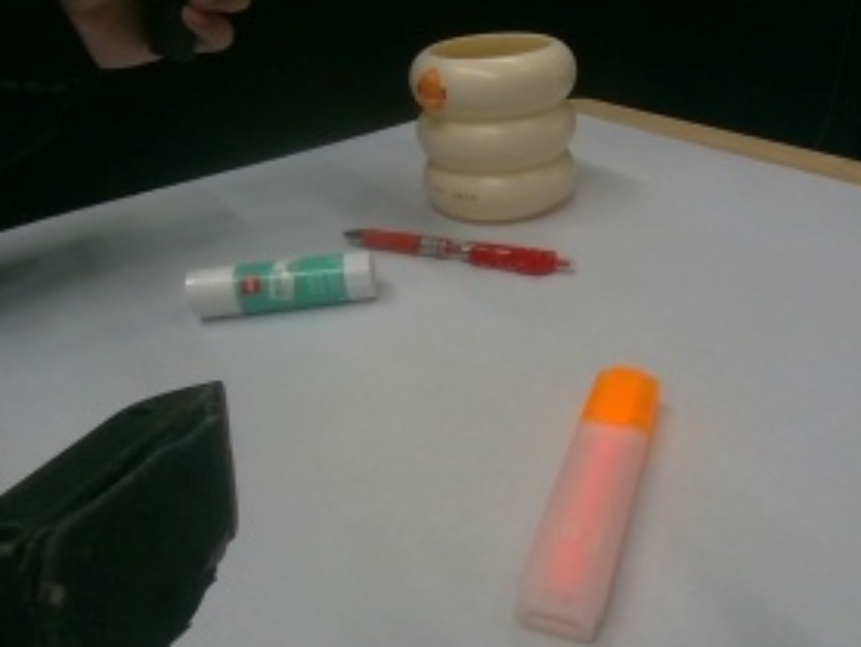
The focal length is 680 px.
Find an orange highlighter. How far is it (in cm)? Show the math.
Pixel: (590, 499)
Endpoints: (554, 489), (634, 513)
Size in pixels = sqrt((634 - 554)**2 + (513 - 489)**2) = 84 px
Actual size ~ 2.7 cm
Distance = focal length * actual size / size in pixels = 680 * 2.7 / 84 = 21.9 cm
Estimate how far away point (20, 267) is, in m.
0.436
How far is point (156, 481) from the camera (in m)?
0.070
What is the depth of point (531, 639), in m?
0.195
